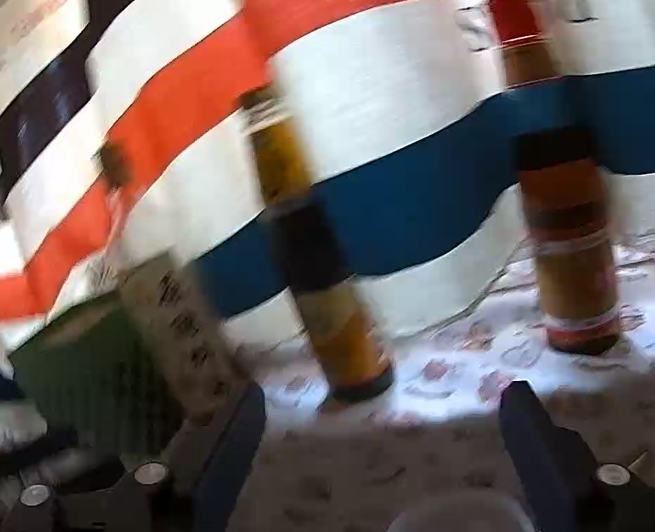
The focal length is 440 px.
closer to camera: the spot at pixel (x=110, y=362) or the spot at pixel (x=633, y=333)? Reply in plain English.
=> Looks like the spot at pixel (x=633, y=333).
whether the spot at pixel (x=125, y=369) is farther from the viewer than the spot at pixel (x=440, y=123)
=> Yep
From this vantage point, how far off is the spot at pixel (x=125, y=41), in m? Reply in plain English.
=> It's roughly 0.29 meters from the lens.
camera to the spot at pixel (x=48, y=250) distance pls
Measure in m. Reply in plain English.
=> I'd estimate 0.41 meters.
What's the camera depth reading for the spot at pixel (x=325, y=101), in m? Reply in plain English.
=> I'd say 0.22 meters.
